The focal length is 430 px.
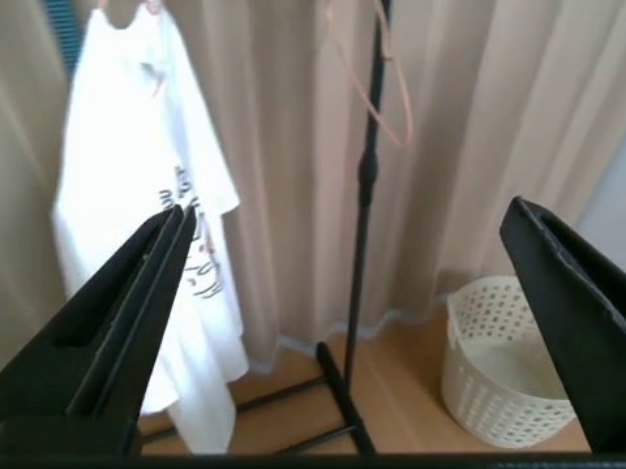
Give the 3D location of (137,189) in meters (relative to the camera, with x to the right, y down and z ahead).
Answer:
(-0.192, -0.050, 0.469)

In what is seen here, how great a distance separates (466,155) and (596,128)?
1.539 feet

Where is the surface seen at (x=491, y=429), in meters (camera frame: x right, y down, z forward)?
(0.454, 0.497, 1.079)

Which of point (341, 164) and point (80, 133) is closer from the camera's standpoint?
point (80, 133)

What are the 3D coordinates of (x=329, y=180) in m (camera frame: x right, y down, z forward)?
(0.037, -0.125, 0.978)

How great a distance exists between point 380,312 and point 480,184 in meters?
0.51

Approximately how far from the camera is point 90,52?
0.39 m

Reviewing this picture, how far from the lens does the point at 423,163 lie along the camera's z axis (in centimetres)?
105.9

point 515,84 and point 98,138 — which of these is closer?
point 98,138

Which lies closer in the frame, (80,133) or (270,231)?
(80,133)

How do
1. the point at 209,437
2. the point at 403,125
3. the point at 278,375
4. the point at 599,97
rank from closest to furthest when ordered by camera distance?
the point at 209,437 → the point at 403,125 → the point at 599,97 → the point at 278,375

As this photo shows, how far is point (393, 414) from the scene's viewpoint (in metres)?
1.22

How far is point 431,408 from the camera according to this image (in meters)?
1.24

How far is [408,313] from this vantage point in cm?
146.1

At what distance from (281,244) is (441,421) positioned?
684 mm

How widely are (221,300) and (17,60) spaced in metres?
0.49

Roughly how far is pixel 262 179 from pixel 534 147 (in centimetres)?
74.3

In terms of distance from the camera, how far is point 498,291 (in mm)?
1212

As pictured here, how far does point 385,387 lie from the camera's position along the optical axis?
50.63 inches

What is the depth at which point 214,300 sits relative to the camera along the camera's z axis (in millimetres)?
770

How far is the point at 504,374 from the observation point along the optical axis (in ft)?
4.24

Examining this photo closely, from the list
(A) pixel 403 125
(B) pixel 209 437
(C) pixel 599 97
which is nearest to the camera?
(B) pixel 209 437

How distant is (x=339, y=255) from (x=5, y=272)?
768 mm
